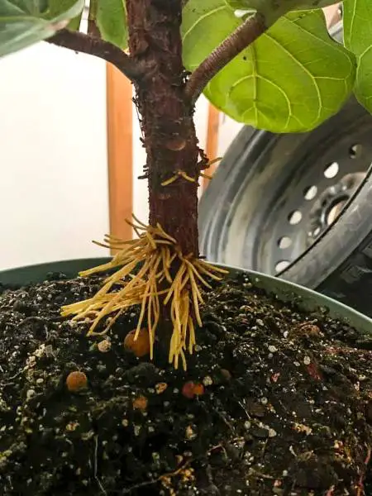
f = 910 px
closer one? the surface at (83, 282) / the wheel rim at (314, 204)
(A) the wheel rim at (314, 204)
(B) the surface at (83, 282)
(B) the surface at (83, 282)
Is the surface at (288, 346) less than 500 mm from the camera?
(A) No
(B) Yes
(A) No
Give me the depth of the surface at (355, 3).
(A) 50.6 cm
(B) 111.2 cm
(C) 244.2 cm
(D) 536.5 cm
(B) 111.2 cm
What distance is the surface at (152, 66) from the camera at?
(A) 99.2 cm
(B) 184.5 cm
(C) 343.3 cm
(A) 99.2 cm
